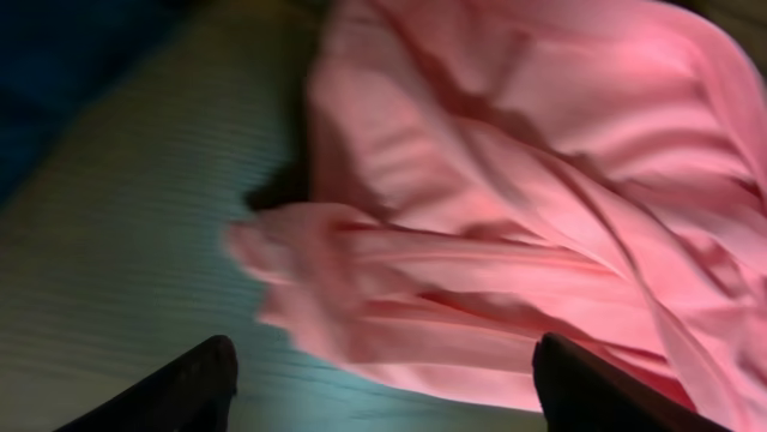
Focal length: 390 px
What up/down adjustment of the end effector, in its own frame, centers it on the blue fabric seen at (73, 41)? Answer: Up by 0.068 m
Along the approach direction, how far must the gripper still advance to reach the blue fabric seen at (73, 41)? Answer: Around 0.077 m
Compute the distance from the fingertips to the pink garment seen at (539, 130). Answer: Around 0.119 m
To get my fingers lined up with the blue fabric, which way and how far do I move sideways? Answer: Left by 0.108 m
